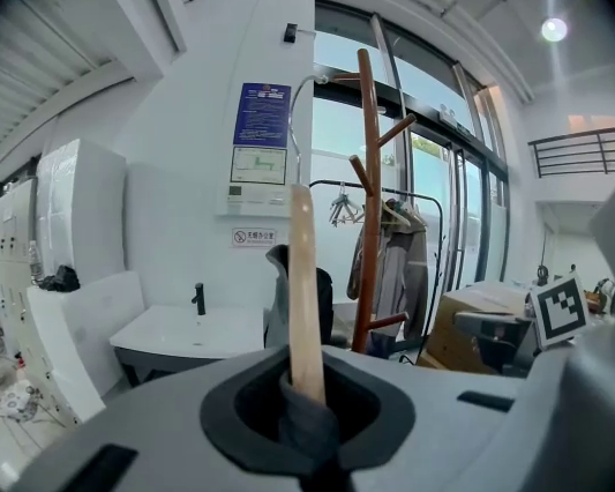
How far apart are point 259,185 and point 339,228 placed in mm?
737

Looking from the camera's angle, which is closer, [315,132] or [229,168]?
[229,168]

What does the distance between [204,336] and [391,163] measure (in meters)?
2.01

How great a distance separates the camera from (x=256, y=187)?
92.2cm

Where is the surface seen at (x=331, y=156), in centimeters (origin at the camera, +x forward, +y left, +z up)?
(139.1, -20.4, 75.2)

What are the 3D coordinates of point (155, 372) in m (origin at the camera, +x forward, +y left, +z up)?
(0.683, 0.922, -0.747)

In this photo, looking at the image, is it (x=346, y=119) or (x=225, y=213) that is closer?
(x=225, y=213)

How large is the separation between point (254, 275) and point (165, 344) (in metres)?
0.59

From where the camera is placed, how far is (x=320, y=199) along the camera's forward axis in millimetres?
1357

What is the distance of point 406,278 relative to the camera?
0.94 metres

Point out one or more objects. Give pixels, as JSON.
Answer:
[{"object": "wooden hanger", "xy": [302, 281]}]

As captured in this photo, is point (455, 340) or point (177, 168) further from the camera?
point (177, 168)

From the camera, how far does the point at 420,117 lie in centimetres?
151.1

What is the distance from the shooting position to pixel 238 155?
887 millimetres

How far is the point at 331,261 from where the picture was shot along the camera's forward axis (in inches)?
55.66

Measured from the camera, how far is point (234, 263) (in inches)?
37.76

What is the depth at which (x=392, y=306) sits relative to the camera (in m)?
1.04

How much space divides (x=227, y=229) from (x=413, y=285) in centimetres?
110.8
